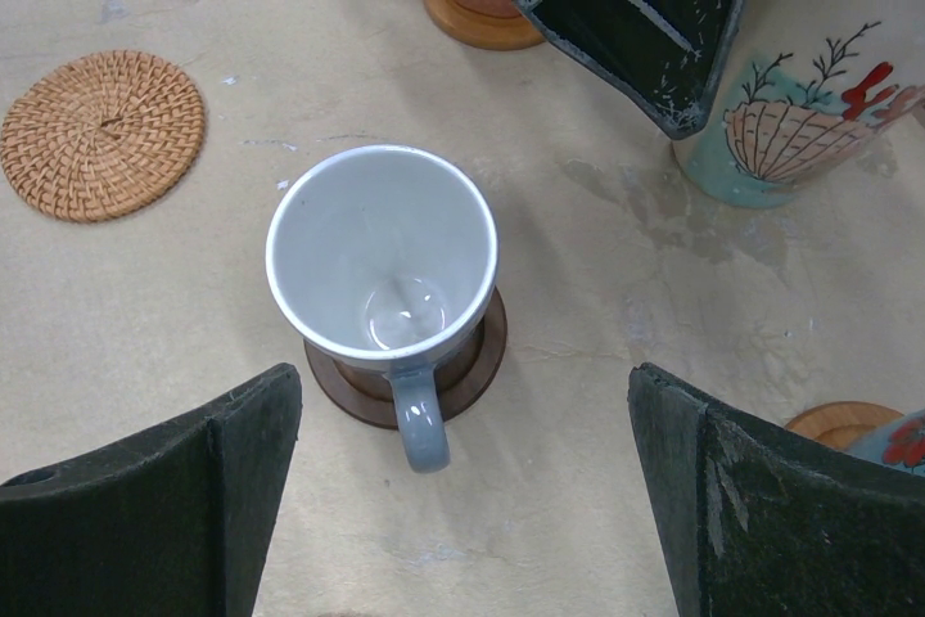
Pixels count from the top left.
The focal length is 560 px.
- left or right for the small grey-white cup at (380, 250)
Tell me briefly.
- Left, judging by the image.
- What distance along the pointing axis separates the jaws from the dark brown coaster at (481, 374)? Tell me briefly.
- 2.0in forward.
- how far in front of the tool tip is the small grey-white cup, along the approach
Answer in a sentence.
- That'd be 3.1in.
